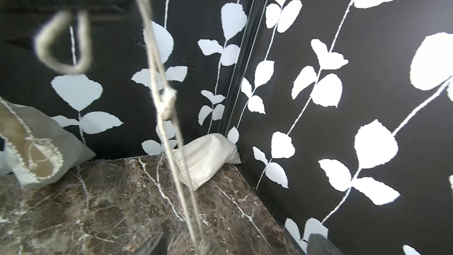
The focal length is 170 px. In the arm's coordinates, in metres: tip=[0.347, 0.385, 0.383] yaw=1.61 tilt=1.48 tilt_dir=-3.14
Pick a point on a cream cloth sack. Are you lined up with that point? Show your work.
Cream cloth sack: pixel (42, 150)
Going straight down, the gripper lands: below the picture
Gap right in the picture: about -0.311 m
Gap up in the picture: about 0.196 m
Picture right, in the arm's axes = (cos(yaw), sin(yaw)) = (cos(1.61), sin(1.61)) = (-0.039, 0.999)
Picture up, in the arm's axes = (-sin(yaw), cos(yaw)) = (-0.999, -0.039)
Move = gap right * picture right + gap up * picture up = -0.311 * (-0.039, 0.999) + 0.196 * (-0.999, -0.039) = (-0.184, -0.318) m
New position = tip + move = (0.347, 0.385) + (-0.184, -0.318) = (0.163, 0.067) m
Distance to move = sqrt((-0.184)^2 + (-0.318)^2) = 0.367 m
Lined up (within 0.02 m)? 0.367 >= 0.02, so no
